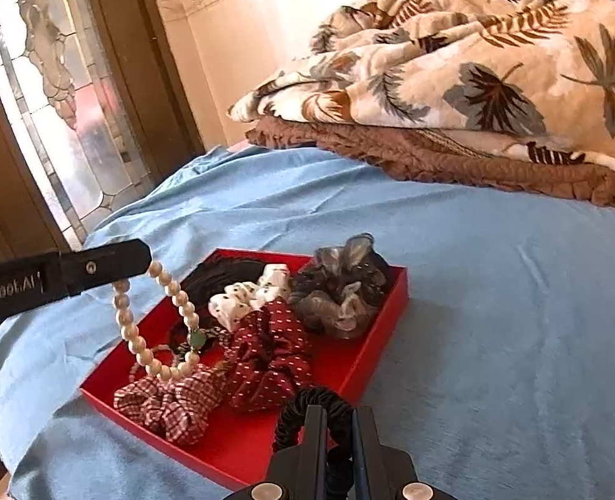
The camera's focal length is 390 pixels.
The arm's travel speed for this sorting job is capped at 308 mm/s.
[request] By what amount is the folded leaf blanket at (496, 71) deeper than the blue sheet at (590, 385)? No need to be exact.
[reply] 9 inches.
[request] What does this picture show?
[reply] It shows a gripper holding a black hair tie by a red box of scrunchies on a blue sheet, with a beaded bracelet hanging from another black arm.
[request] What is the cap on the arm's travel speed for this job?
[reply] The arm's travel speed is capped at 308 mm/s.
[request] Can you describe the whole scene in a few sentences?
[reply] A shallow red box holding several fabric scrunchies sits on a blue sheet spread over what looks like a bed. A beaded bracelet hangs from a black arm on the left, and black gripper jaws hold a dark hair tie at the bottom. Behind them are a leaf-patterned blanket, a brown quilted cover and a patterned glass panel.
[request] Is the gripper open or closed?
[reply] The gripper at the bottom is nearly closed, pinching a black hair tie.
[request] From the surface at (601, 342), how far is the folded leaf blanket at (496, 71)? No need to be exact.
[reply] 15 inches.
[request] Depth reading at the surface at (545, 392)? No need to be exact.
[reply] 9 inches.
